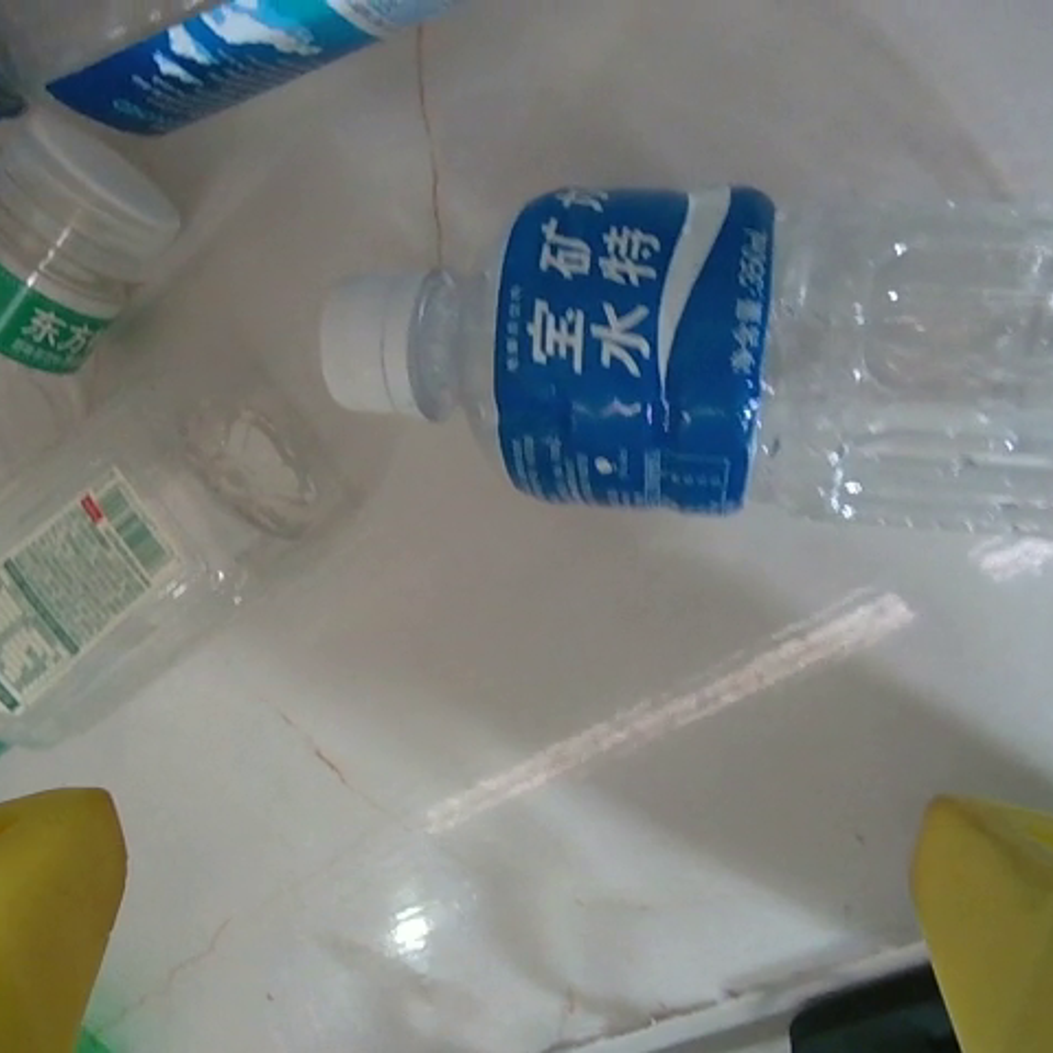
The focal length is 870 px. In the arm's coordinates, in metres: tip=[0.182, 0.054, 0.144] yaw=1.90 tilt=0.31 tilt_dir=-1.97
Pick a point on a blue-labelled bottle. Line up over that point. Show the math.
Blue-labelled bottle: at (733, 363)
Going straight down, the gripper lands at: (640, 528)
Gap right in the picture: about 0.020 m
Gap up in the picture: about 0.046 m
Picture right, in the arm's axes = (cos(yaw), sin(yaw)) = (cos(1.90), sin(1.90)) = (-0.323, 0.946)
Picture up, in the arm's axes = (-sin(yaw), cos(yaw)) = (-0.946, -0.323)
Move = gap right * picture right + gap up * picture up = 0.020 * (-0.323, 0.946) + 0.046 * (-0.946, -0.323) = (-0.050, 0.004) m
New position = tip + move = (0.182, 0.054) + (-0.050, 0.004) = (0.132, 0.058) m
Distance to move = sqrt((-0.050)^2 + 0.004^2) = 0.050 m
Already lined up (within 0.02 m)? 0.050 >= 0.02, so no
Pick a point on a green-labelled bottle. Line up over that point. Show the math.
Green-labelled bottle: at (29, 593)
Going straight down, the gripper lands at: (640, 528)
Gap right in the picture: about -0.134 m
Gap up in the picture: about -0.010 m
Picture right, in the arm's axes = (cos(yaw), sin(yaw)) = (cos(1.90), sin(1.90)) = (-0.323, 0.946)
Picture up, in the arm's axes = (-sin(yaw), cos(yaw)) = (-0.946, -0.323)
Move = gap right * picture right + gap up * picture up = -0.134 * (-0.323, 0.946) + (-0.010) * (-0.946, -0.323) = (0.053, -0.124) m
New position = tip + move = (0.182, 0.054) + (0.053, -0.124) = (0.235, -0.070) m
Distance to move = sqrt(0.053^2 + (-0.124)^2) = 0.135 m
Already lined up (within 0.02 m)? 0.135 >= 0.02, so no
